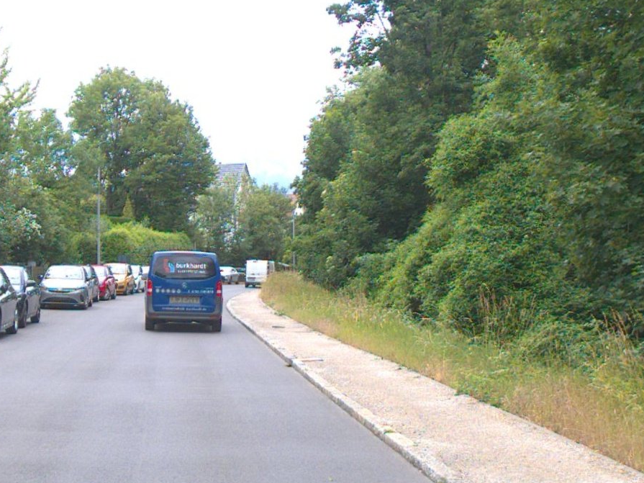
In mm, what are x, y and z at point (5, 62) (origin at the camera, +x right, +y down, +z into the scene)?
(-18268, -9856, 65828)

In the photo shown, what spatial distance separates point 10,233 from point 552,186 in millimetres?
34436

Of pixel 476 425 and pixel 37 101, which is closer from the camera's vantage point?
pixel 476 425

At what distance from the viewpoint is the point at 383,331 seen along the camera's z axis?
2200 centimetres

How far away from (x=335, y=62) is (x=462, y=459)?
108ft

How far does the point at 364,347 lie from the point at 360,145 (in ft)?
84.0

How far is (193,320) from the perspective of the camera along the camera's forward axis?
26698mm

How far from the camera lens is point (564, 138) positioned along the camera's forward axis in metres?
14.5

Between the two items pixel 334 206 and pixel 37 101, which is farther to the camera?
pixel 37 101

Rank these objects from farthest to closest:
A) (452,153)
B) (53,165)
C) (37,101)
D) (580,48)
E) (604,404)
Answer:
(37,101) > (53,165) > (452,153) > (580,48) > (604,404)

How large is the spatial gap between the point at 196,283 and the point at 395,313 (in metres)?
5.24

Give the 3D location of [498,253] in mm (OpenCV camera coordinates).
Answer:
(3755, 249, 25456)

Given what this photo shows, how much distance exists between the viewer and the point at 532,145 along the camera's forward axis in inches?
623

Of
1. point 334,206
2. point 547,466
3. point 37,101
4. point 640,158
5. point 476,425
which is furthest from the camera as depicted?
point 37,101

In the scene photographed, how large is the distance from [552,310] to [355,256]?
51.4 ft

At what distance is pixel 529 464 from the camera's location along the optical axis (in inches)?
358

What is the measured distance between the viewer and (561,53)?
16.5m

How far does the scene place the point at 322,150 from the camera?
4776 centimetres

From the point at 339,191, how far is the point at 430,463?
109 feet

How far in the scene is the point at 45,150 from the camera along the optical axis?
61.9m

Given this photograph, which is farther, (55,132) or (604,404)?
(55,132)

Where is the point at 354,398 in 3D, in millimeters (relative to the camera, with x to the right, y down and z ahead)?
(379, 1766, 13789)

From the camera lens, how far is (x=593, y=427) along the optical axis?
32.7 ft
